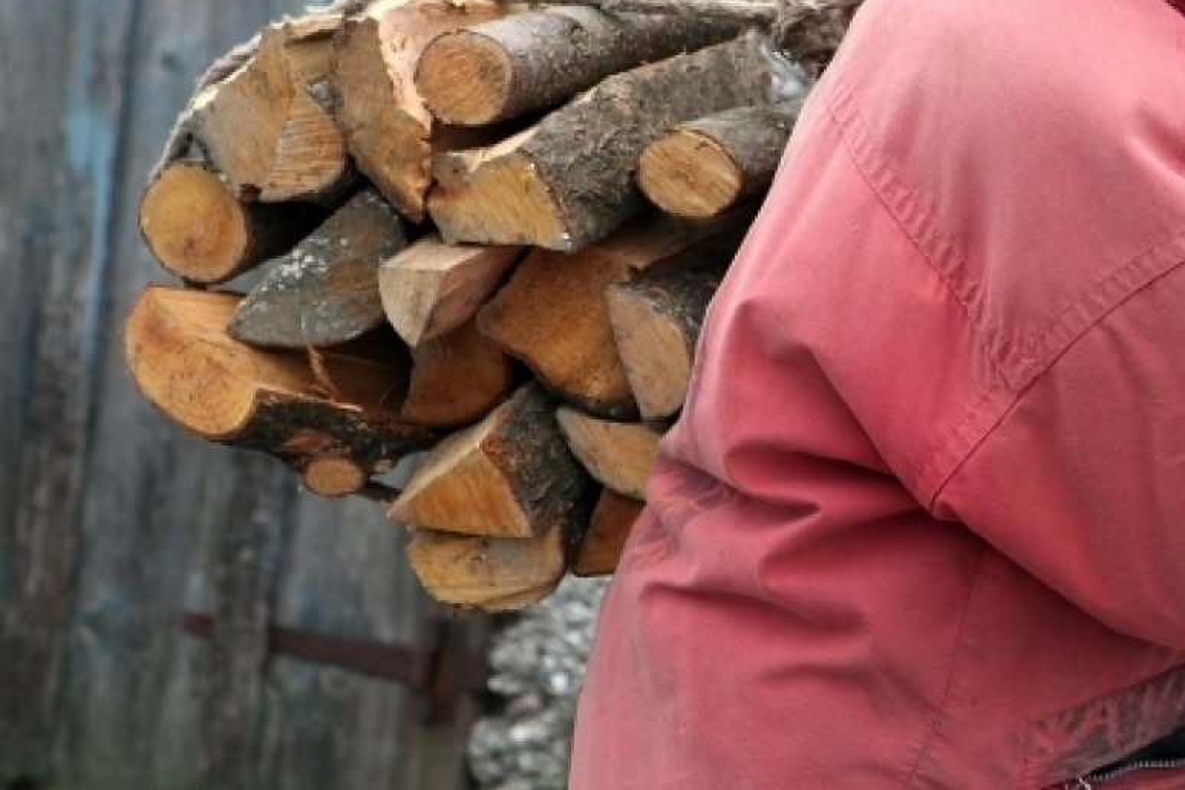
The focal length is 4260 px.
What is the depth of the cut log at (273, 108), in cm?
469.9
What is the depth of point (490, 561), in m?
4.895
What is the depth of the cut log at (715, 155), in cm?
448.4
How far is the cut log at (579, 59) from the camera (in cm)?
453.5
